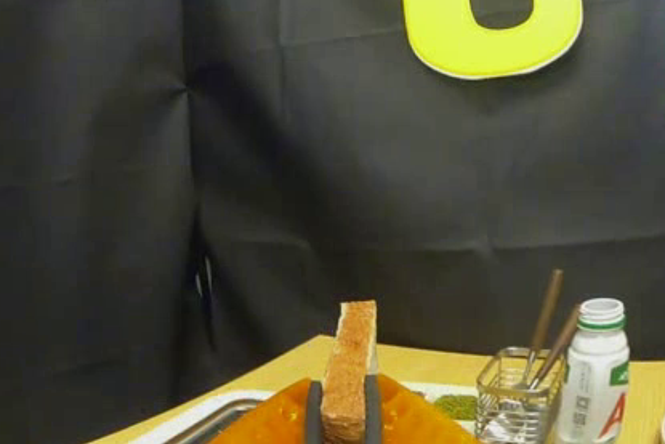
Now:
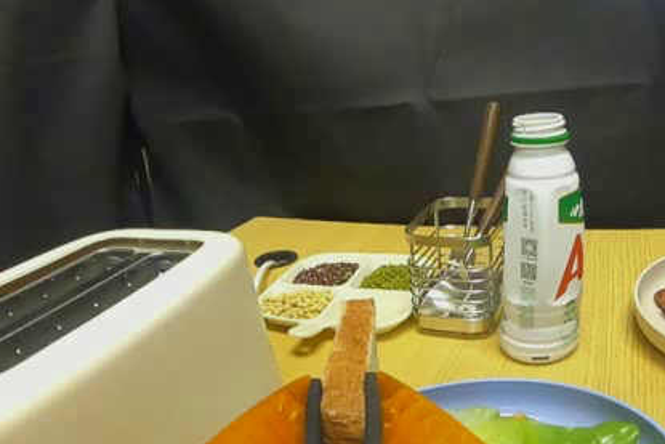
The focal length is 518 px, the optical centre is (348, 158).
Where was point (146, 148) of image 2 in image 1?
[210, 259]
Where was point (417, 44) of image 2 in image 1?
[485, 189]
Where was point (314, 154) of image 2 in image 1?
[380, 284]
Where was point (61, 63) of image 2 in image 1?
[135, 173]
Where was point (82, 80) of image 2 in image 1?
[154, 191]
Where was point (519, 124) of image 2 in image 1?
[585, 311]
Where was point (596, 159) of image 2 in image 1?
[642, 302]
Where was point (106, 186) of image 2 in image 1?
[171, 294]
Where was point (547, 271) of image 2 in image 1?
[594, 419]
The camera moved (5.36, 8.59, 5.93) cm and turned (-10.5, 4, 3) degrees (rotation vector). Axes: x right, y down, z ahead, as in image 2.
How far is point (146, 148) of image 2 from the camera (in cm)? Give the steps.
In image 1: (210, 259)
Lens distortion: too large to triangulate
Depth by eye ≈ 94.7 cm
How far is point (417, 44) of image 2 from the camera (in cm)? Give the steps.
In image 1: (485, 189)
Lens distortion: too large to triangulate
Depth by eye ≈ 68.8 cm
